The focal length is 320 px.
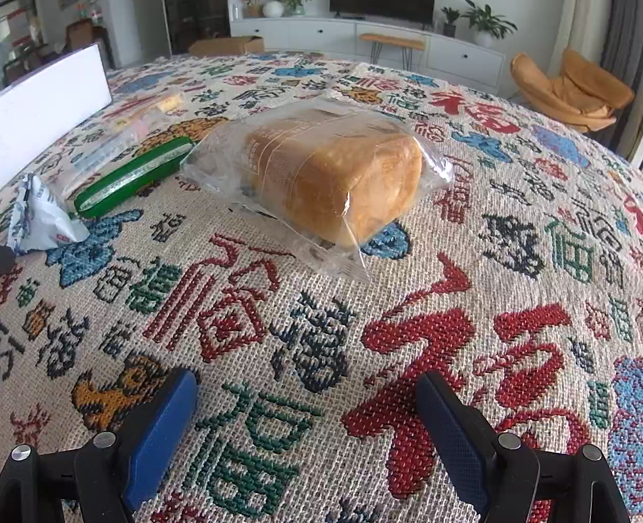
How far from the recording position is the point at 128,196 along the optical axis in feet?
0.62

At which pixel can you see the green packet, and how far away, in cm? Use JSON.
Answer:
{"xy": [133, 177], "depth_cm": 18.1}

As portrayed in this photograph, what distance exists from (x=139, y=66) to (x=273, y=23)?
7.815 feet

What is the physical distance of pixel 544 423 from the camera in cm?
9.9

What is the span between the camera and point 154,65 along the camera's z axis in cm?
50.5

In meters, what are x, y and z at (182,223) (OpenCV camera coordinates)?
(-0.079, -0.023, 0.171)

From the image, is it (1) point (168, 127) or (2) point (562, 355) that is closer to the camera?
(2) point (562, 355)

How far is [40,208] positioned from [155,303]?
107 millimetres

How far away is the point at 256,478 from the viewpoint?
87 millimetres

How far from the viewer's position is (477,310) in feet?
0.45

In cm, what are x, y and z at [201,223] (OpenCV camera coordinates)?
(-6.6, -2.2, 17.0)

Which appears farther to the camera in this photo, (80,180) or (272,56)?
(272,56)

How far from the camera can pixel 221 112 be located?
28.5 cm

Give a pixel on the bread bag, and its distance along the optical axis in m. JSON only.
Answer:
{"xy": [332, 171], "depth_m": 0.125}

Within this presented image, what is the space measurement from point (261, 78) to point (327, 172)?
330mm

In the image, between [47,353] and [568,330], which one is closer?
[47,353]

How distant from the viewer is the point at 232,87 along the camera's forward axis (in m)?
0.34

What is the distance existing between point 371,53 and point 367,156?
8.664 feet

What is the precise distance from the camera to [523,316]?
5.33 inches
